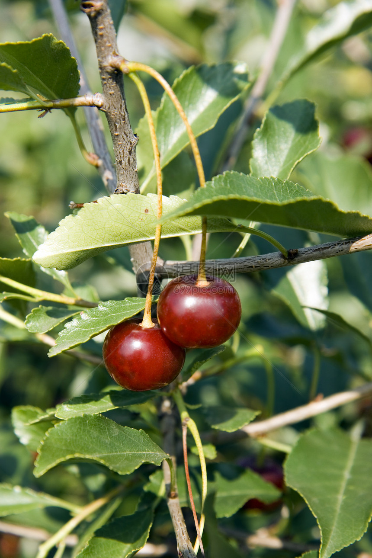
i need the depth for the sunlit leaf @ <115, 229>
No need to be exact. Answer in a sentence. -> From where the picture was taken, the sunlit leaf @ <115, 229> is about 16 cm away.
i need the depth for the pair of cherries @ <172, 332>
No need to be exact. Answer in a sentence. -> From where the picture was taken, the pair of cherries @ <172, 332> is about 16 cm away.
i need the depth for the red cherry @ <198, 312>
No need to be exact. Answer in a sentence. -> From where the picture was taken, the red cherry @ <198, 312> is about 16 cm away.
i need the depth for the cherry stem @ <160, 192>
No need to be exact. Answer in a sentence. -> From where the picture was taken, the cherry stem @ <160, 192> is about 15 cm away.
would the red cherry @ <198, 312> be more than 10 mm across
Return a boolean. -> True
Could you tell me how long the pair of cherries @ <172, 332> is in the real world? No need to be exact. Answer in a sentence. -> Measured end to end, the pair of cherries @ <172, 332> is approximately 4 cm.
